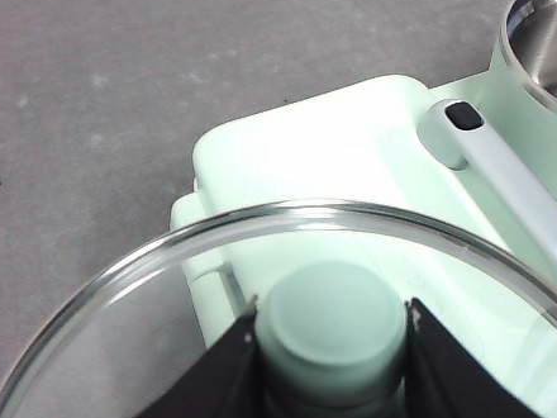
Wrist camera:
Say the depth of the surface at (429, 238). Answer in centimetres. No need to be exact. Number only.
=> 18
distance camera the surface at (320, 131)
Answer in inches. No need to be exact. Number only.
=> 14
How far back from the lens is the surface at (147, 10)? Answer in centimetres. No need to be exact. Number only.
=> 58
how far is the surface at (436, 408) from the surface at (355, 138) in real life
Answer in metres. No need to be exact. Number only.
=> 0.28
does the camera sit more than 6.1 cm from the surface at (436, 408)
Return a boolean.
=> true
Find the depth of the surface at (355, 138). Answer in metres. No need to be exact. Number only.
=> 0.35
